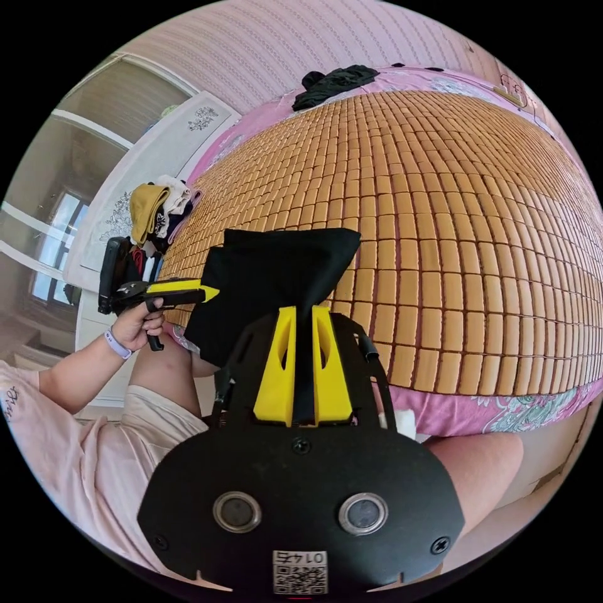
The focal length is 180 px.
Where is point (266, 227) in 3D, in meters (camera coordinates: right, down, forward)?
(-0.063, -0.141, 0.287)

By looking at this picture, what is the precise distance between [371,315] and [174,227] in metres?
0.78

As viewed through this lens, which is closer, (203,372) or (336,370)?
(336,370)

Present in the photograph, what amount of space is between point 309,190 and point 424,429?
0.38m

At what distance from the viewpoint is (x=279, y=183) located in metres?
0.32

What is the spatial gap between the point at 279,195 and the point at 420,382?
14.35 inches

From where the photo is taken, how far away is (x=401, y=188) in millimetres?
185

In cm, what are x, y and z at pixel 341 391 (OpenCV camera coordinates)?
(1.6, 3.4, 6.5)

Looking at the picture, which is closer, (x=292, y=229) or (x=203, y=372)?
(x=292, y=229)

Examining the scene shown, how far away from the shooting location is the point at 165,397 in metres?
0.29

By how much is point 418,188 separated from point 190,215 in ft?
2.49

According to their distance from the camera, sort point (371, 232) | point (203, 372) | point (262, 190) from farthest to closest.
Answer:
1. point (203, 372)
2. point (262, 190)
3. point (371, 232)

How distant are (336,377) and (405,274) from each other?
147 millimetres

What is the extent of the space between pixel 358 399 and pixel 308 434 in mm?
25

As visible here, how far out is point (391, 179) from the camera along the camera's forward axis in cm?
19.5

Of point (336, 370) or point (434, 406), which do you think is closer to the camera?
point (336, 370)

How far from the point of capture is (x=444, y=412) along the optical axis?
12.0cm

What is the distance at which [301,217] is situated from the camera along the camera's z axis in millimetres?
253

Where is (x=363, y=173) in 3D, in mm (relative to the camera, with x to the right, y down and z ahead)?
(98, -213, 220)

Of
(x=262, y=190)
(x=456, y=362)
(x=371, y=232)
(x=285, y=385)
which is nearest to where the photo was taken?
(x=285, y=385)

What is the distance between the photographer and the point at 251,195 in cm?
35.4

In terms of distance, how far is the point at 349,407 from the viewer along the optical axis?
0.06 m

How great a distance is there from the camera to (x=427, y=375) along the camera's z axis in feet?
0.43
